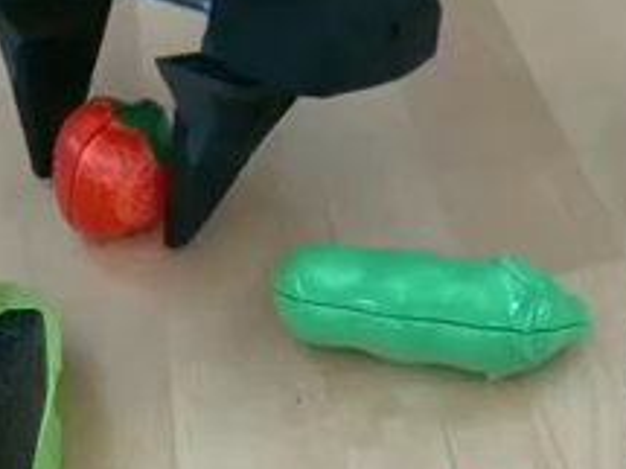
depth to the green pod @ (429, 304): 25.7 centimeters
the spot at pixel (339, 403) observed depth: 27.1 centimeters
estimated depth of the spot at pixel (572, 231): 29.6 centimeters
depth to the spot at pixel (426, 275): 26.0 centimeters
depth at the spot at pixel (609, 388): 26.1 centimeters
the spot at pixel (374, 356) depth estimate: 27.9 centimeters
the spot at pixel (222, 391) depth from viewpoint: 27.9 centimeters
